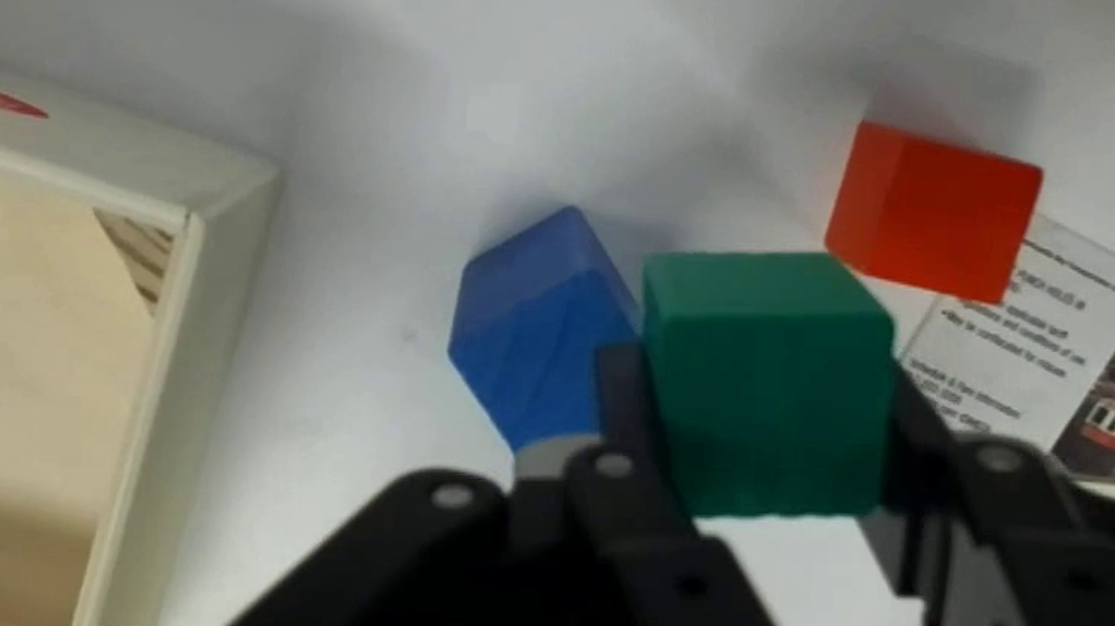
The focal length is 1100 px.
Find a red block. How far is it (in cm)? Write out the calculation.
Position in the image: (939, 215)
Edge pixels: (836, 190), (1024, 240)
Size in pixels = √((1024 − 836)² + (240 − 190)²) = 195 px
Actual size ≈ 3.9 cm
Distance from the camera = focal length × actual size / size in pixels = 1100 × 3.9 / 195 = 22.0 cm
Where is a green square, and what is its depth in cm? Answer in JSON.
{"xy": [777, 407], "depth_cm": 14.2}
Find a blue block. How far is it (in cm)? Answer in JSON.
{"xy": [540, 331], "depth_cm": 18.8}
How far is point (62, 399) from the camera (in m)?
0.251
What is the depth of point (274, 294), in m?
0.247
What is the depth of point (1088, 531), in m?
0.110
